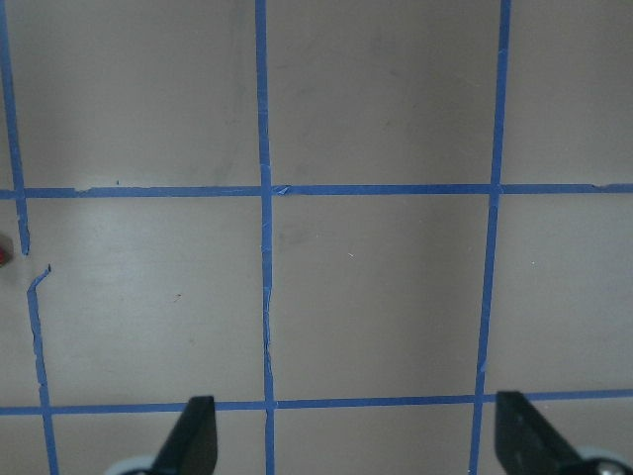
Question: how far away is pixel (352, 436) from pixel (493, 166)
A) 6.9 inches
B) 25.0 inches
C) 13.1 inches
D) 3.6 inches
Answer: C) 13.1 inches

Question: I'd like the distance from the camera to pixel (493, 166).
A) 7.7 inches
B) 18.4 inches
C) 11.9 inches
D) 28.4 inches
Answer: B) 18.4 inches

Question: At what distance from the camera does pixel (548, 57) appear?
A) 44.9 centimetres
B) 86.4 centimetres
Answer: A) 44.9 centimetres

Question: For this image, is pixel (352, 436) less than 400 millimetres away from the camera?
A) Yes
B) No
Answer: B) No

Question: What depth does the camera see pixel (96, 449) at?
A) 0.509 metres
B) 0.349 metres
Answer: A) 0.509 metres

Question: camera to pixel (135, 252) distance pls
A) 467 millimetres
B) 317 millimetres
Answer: A) 467 millimetres

